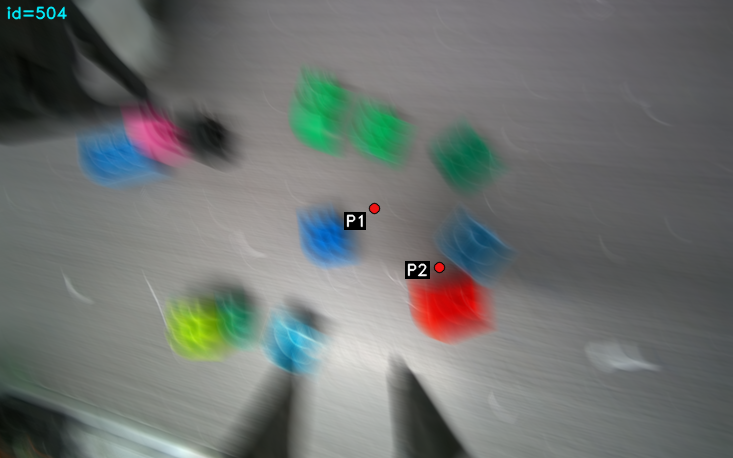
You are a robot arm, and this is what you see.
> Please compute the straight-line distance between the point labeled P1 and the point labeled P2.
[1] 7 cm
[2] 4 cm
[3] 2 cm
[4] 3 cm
1
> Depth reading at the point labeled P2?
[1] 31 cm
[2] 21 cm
2
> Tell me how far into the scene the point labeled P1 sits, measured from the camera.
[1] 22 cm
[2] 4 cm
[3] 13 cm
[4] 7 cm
1
